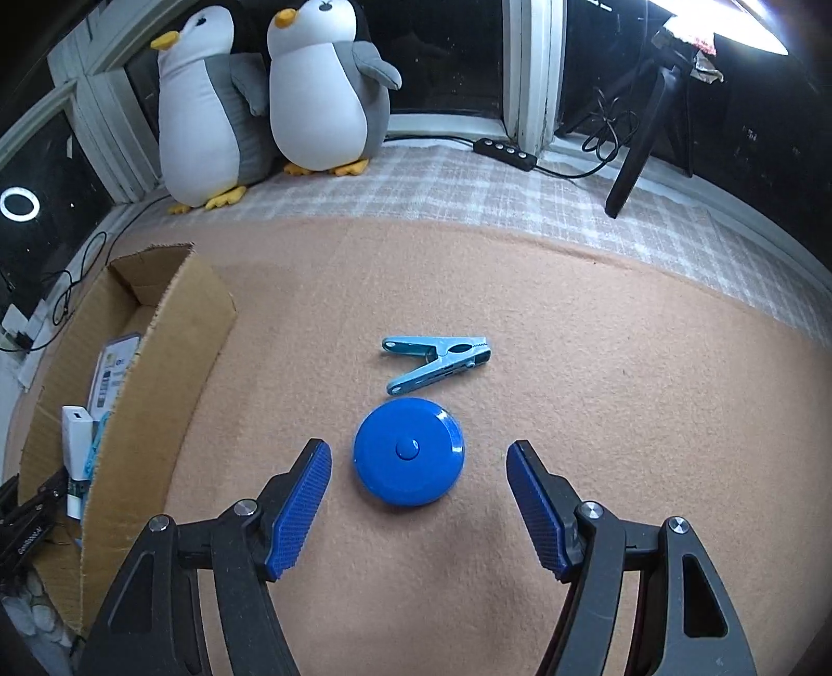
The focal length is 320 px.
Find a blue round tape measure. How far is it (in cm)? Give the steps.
Location: (408, 451)
Edge pixels: (353, 452), (464, 452)
Apparent size = 464 − 353 = 111 px
Actual size ≈ 4.9 cm
Distance = focal length × actual size / apparent size = 320 × 4.9 / 111 = 14.1 cm
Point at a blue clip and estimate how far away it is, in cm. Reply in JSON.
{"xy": [449, 355], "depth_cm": 15.9}
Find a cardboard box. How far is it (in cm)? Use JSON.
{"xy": [166, 294], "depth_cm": 13.0}
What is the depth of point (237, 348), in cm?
19.1
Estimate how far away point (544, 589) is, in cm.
11.1
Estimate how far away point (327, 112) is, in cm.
22.2
